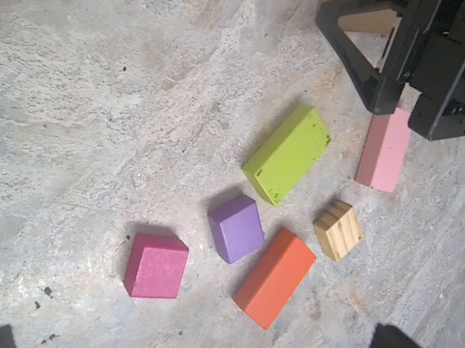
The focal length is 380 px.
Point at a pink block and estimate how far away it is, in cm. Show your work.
Location: (390, 133)
Edge pixels: (374, 187), (396, 109)
Size in pixels = sqrt((396 - 374)**2 + (187 - 109)**2) = 81 px
Actual size ~ 5.8 cm
Distance = focal length * actual size / size in pixels = 380 * 5.8 / 81 = 27.2 cm
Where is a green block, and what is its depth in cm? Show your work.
Location: (294, 147)
Edge pixels: (256, 189), (320, 119)
Size in pixels = sqrt((320 - 256)**2 + (189 - 119)**2) = 95 px
Actual size ~ 6.3 cm
Distance = focal length * actual size / size in pixels = 380 * 6.3 / 95 = 25.2 cm
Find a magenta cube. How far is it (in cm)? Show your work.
Location: (160, 254)
Edge pixels: (128, 261), (183, 274)
Size in pixels = sqrt((183 - 128)**2 + (274 - 261)**2) = 57 px
Actual size ~ 3.3 cm
Distance = focal length * actual size / size in pixels = 380 * 3.3 / 57 = 22.0 cm
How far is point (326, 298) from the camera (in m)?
0.311
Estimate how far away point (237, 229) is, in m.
0.242
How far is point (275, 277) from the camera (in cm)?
26.3
